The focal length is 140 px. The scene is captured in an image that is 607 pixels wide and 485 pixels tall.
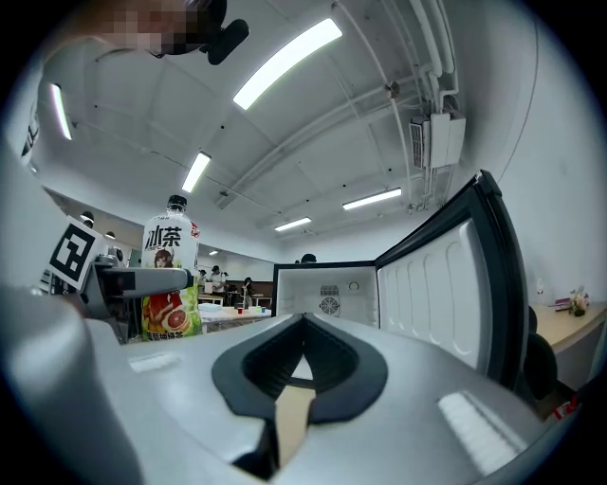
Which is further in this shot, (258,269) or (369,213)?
(258,269)

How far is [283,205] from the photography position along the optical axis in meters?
4.215

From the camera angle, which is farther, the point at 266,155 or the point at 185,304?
the point at 266,155

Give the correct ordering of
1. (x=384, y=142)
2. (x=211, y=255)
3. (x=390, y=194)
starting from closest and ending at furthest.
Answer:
(x=384, y=142), (x=390, y=194), (x=211, y=255)

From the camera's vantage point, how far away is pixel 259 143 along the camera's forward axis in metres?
2.397

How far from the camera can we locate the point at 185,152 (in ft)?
7.483

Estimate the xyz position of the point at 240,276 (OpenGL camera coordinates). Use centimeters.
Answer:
(-263.3, -142.7, -551.1)

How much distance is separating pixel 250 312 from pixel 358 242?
12.150 feet

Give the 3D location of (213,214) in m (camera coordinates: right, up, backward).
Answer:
(-2.886, 0.858, -4.083)

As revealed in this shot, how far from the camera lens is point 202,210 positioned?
381.8 cm

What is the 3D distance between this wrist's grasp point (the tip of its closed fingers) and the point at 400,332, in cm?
34.0

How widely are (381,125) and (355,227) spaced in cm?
318.1

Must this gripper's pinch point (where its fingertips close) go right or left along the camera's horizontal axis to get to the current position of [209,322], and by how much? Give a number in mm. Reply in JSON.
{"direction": "left", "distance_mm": 1016}

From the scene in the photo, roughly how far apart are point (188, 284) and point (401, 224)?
188.56 inches

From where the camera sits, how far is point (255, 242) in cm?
511.6

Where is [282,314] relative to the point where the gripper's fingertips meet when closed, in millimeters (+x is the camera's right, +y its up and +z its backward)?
(-82, -235, -421)

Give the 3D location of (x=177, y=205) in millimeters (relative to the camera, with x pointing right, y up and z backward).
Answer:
(-202, 58, -181)

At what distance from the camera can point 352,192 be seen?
3578 millimetres

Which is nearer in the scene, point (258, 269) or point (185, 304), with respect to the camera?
point (185, 304)

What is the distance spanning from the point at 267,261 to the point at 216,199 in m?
2.945

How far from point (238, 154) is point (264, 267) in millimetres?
4252

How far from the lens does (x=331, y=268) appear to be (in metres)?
0.518

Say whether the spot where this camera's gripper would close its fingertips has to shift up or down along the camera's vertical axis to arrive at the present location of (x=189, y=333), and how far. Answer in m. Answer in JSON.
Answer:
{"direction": "down", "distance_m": 0.073}

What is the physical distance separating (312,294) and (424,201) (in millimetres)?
4346

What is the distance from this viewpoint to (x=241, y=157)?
2668mm

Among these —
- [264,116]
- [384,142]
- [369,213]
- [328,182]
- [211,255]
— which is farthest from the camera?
[211,255]

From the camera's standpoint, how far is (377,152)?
236.9cm
